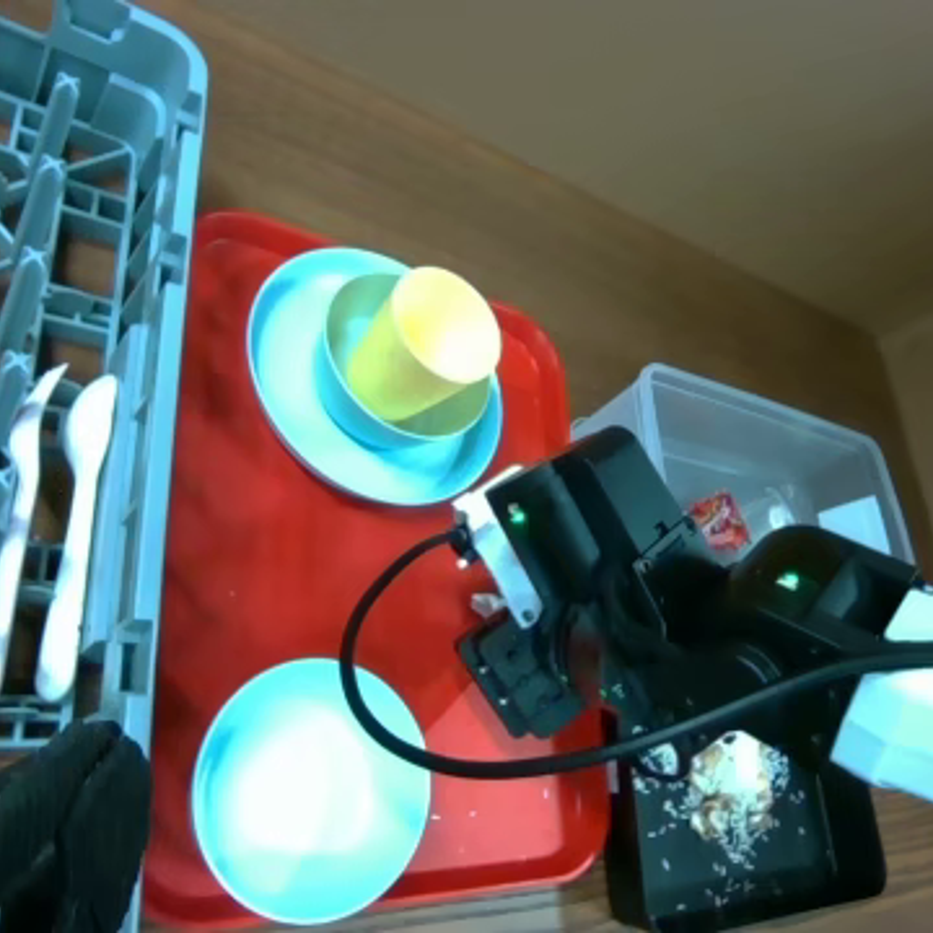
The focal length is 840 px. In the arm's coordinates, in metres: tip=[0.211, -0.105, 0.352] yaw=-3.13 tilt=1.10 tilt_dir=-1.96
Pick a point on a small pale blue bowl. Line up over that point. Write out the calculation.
Small pale blue bowl: at (309, 802)
Spot straight below the gripper: (13, 873)
Error right in the picture: about 0.120 m
Error up in the picture: about 0.038 m
Picture right, in the arm's axes = (cos(yaw), sin(yaw)) = (cos(-3.13), sin(-3.13)) = (-1.000, -0.012)
Picture up, in the arm's axes = (-sin(yaw), cos(yaw)) = (0.012, -1.000)
Move = error right * picture right + error up * picture up = 0.120 * (-1.000, -0.012) + 0.038 * (0.012, -1.000) = (-0.120, -0.039) m
New position = tip + move = (0.211, -0.105) + (-0.120, -0.039) = (0.091, -0.144) m
Distance to move = sqrt((-0.120)^2 + (-0.039)^2) = 0.126 m
Lined up before moving (within 0.02 m)? 0.126 >= 0.02, so no
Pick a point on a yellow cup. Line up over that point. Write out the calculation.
Yellow cup: at (431, 345)
Spot straight below the gripper: (13, 873)
Error right in the picture: about 0.122 m
Error up in the picture: about 0.275 m
Picture right, in the arm's axes = (cos(yaw), sin(yaw)) = (cos(-3.13), sin(-3.13)) = (-1.000, -0.012)
Picture up, in the arm's axes = (-sin(yaw), cos(yaw)) = (0.012, -1.000)
Move = error right * picture right + error up * picture up = 0.122 * (-1.000, -0.012) + 0.275 * (0.012, -1.000) = (-0.119, -0.276) m
New position = tip + move = (0.211, -0.105) + (-0.119, -0.276) = (0.092, -0.381) m
Distance to move = sqrt((-0.119)^2 + (-0.276)^2) = 0.301 m
Lined up before moving (within 0.02 m)? 0.301 >= 0.02, so no
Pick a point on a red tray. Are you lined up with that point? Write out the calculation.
Red tray: at (281, 545)
Spot straight below the gripper: (13, 873)
Error right in the picture: about 0.088 m
Error up in the picture: about 0.173 m
Picture right, in the arm's axes = (cos(yaw), sin(yaw)) = (cos(-3.13), sin(-3.13)) = (-1.000, -0.012)
Picture up, in the arm's axes = (-sin(yaw), cos(yaw)) = (0.012, -1.000)
Move = error right * picture right + error up * picture up = 0.088 * (-1.000, -0.012) + 0.173 * (0.012, -1.000) = (-0.086, -0.174) m
New position = tip + move = (0.211, -0.105) + (-0.086, -0.174) = (0.125, -0.279) m
Distance to move = sqrt((-0.086)^2 + (-0.174)^2) = 0.194 m
Lined up (within 0.02 m)? 0.194 >= 0.02, so no
